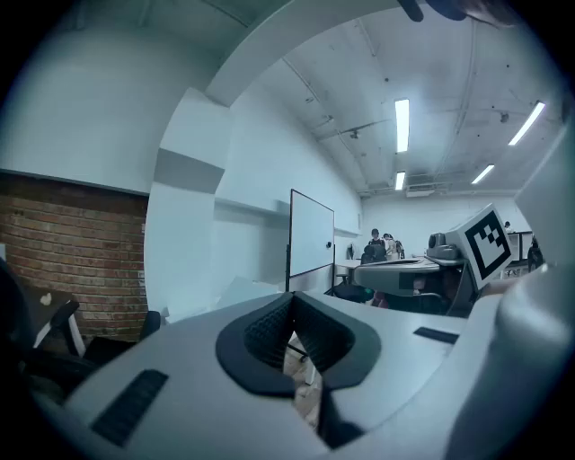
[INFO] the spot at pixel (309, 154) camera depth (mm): 2047
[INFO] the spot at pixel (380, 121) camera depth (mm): 1647
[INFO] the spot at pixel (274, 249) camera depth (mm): 1562
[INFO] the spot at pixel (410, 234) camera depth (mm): 3769
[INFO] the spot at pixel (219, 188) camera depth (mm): 927
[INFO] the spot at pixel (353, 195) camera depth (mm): 4142
